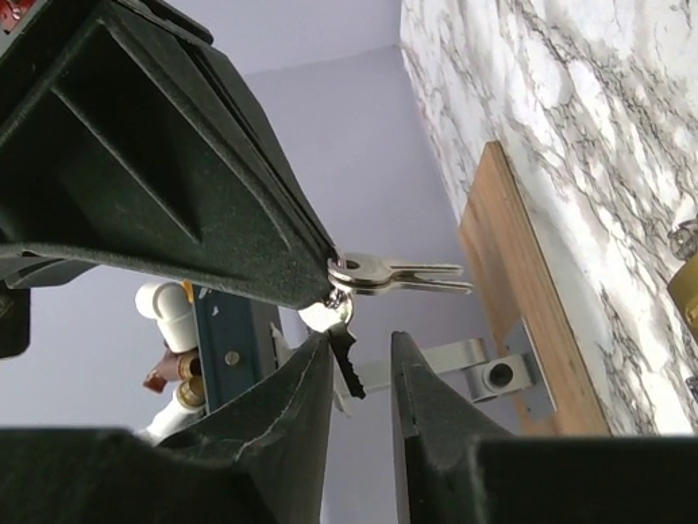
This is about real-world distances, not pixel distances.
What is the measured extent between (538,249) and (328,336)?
1.320 ft

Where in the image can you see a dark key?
(344, 357)

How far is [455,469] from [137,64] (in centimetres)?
12.9

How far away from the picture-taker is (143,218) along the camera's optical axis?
13.8 centimetres

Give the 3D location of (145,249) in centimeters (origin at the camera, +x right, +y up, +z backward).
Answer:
(-5.2, 0.3, -13.9)

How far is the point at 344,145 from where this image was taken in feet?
2.808

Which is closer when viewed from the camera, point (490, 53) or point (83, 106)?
point (83, 106)

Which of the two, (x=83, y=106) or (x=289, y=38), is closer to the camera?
(x=83, y=106)

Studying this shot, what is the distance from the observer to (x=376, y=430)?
0.679 meters

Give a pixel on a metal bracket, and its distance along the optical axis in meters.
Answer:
(497, 374), 0.543 meters

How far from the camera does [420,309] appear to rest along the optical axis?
73.9 centimetres

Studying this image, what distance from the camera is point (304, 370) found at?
0.109 m

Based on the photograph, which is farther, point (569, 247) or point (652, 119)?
point (569, 247)

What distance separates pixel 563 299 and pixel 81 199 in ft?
1.364

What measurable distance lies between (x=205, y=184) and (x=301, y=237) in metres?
0.028

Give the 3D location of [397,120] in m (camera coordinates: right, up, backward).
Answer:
(0.081, 0.231, -0.871)

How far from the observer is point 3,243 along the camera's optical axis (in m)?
0.142

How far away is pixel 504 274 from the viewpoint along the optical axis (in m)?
0.572

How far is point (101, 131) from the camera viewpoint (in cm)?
13.0
